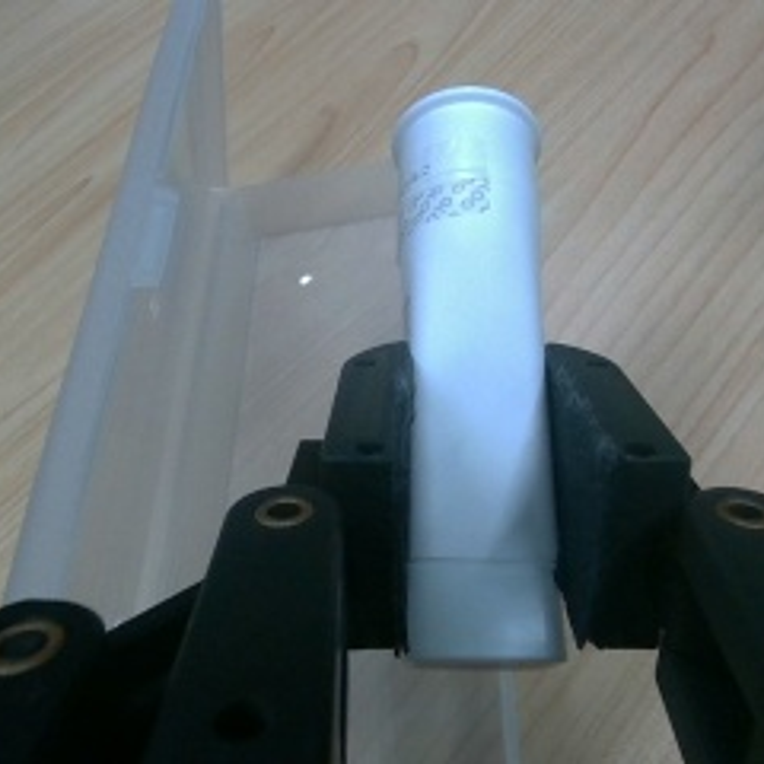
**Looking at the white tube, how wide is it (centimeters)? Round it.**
2 centimeters

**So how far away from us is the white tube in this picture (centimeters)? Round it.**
10 centimeters

